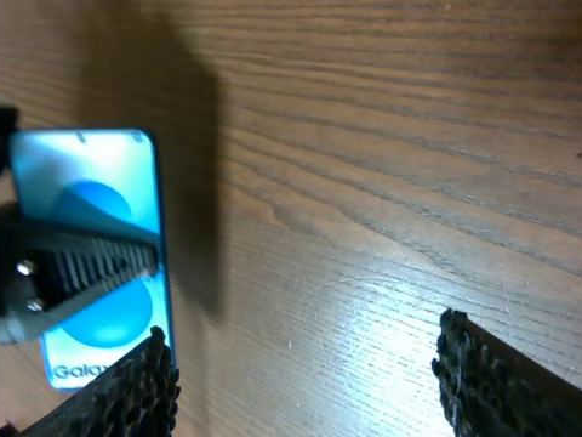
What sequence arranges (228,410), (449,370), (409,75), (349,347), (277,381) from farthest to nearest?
(228,410) → (277,381) → (349,347) → (409,75) → (449,370)

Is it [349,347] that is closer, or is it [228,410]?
[349,347]

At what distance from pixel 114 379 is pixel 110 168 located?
0.155 meters

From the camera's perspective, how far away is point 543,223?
0.536 feet

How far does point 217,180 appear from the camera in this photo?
0.257m

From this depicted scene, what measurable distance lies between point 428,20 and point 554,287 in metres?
0.128

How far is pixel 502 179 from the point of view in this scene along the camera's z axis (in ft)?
0.554

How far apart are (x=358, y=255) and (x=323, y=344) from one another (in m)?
0.061

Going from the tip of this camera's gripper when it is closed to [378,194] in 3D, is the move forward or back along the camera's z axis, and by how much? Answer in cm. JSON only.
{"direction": "forward", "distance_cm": 10.5}

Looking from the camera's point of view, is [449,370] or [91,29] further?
[91,29]

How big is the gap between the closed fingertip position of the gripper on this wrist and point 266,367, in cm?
17.8

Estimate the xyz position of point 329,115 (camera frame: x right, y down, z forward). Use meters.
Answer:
(0.020, -0.054, 0.208)

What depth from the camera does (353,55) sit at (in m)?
0.196

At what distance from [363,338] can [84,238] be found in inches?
6.16

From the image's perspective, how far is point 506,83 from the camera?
0.533 ft

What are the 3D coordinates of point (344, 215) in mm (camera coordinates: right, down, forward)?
(29, -2, 212)

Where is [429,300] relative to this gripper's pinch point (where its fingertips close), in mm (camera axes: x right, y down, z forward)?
(69, 6, 99)

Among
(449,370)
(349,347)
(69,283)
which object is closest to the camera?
(449,370)

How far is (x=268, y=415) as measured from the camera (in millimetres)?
266

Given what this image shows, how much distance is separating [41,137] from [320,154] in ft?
0.472

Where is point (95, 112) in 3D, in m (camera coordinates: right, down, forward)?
(-0.158, -0.086, 0.316)

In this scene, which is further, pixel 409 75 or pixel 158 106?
pixel 158 106

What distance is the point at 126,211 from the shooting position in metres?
0.210

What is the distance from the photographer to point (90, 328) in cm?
22.1

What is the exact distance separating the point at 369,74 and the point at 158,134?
0.525 feet

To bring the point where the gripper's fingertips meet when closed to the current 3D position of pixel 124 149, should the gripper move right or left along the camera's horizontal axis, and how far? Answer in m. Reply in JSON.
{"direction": "left", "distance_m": 0.086}

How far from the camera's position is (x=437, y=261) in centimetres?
19.0
